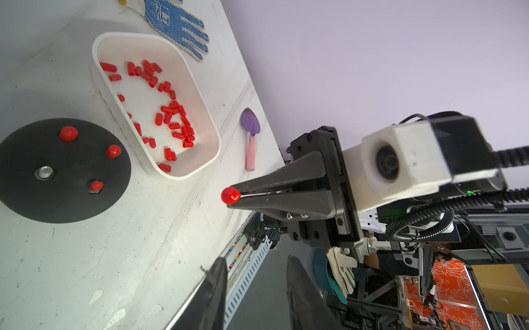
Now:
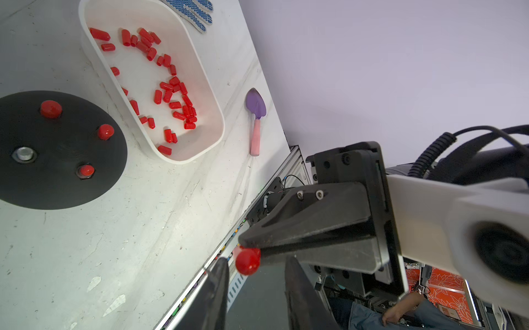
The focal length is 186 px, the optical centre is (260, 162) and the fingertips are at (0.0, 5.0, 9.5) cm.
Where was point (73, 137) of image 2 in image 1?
[86, 157]
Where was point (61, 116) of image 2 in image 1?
[76, 139]
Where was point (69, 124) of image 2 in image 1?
[83, 145]
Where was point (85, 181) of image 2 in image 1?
[93, 196]
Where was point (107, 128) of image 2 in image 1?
[115, 148]
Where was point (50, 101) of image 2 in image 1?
[68, 127]
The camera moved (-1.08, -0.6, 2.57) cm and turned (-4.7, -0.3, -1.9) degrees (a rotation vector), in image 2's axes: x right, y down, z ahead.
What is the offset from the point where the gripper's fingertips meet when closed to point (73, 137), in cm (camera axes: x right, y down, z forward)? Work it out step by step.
Match in image 1: (86, 157)
Lens distortion: small
Without the rotation = (86, 157) rotated by (4.7, 0.3, 1.9) degrees = (87, 136)
Shift in x = 87 - 73 = 14 px
Pixels from centre = 87 - 260 = -173 px
Depth = (focal length * move right - pixels from centre * move ahead) / shift = (186 * (-1.08) - (-173) * 2.57) / 14 = (-200.88 - (-444.61)) / 14 = 243.73 / 14 = 17.4 cm
Right of the camera = (x - centre x) * depth / focal length = (73 - 260) * 17.4 / 186 = -17.5 cm
Down from the camera = (y - centre y) * depth / focal length = (137 - 162) * 17.4 / 186 = -2.3 cm
From the fingertips = (right, down, depth) - fingertips = (-17.5, -2.3, 17.4) - (0.0, 5.0, 9.5) = (-17.5, -7.3, 7.9) cm
Would closing now pinch that exact spot? no
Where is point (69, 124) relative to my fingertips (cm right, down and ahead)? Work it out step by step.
Match in image 1: (83, 145)
Lens distortion: small
Without the rotation = (83, 145) rotated by (4.7, 0.3, 1.9) degrees = (84, 124)
Shift in x = 84 - 69 = 15 px
Pixels from centre = 84 - 260 = -176 px
Depth = (focal length * move right - pixels from centre * move ahead) / shift = (186 * (-1.08) - (-176) * 2.57) / 15 = (-200.88 - (-452.32)) / 15 = 251.44 / 15 = 16.8 cm
Right of the camera = (x - centre x) * depth / focal length = (69 - 260) * 16.8 / 186 = -17.3 cm
Down from the camera = (y - centre y) * depth / focal length = (124 - 162) * 16.8 / 186 = -3.4 cm
From the fingertips = (right, down, depth) - fingertips = (-17.3, -3.4, 16.8) - (0.0, 5.0, 9.5) = (-17.3, -8.4, 7.3) cm
Would closing now pinch that exact spot? no
